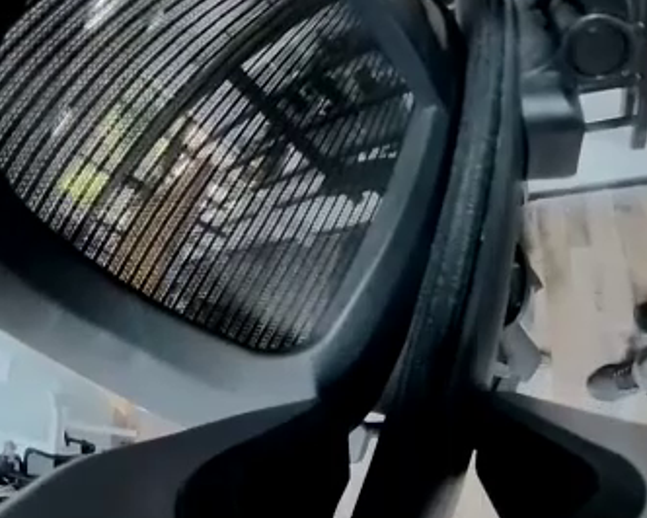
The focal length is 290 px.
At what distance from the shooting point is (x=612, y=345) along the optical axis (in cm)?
63.4

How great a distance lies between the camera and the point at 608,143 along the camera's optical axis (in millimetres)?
788

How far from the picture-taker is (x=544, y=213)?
0.96 metres

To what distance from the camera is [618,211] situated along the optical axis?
2.458ft

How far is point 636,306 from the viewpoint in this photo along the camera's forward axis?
0.61 meters

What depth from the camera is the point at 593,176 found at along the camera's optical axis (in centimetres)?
83.3

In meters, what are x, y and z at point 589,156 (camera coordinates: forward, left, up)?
(0.848, -1.061, 0.446)

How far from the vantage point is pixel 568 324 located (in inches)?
30.04

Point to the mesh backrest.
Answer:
(180, 156)

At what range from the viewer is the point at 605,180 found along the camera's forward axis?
79.9 centimetres
